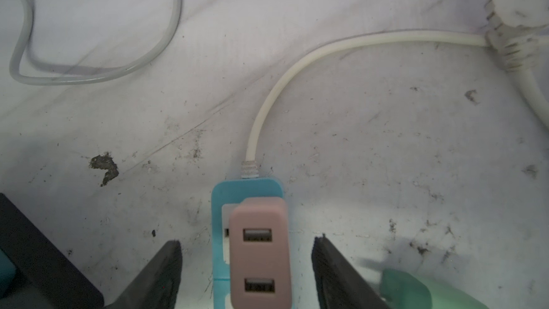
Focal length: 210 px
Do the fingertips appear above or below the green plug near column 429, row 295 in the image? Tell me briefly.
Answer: The fingertips appear above the green plug near column 429, row 295 in the image.
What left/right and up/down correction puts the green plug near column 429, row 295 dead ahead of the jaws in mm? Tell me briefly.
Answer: That's 105 millimeters to the right and 44 millimeters down.
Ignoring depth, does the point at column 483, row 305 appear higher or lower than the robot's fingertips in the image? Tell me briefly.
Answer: In the image, the point at column 483, row 305 appears lower than the robot's fingertips.
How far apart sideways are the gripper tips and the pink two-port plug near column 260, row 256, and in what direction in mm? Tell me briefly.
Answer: It comes to 8 millimeters to the right.
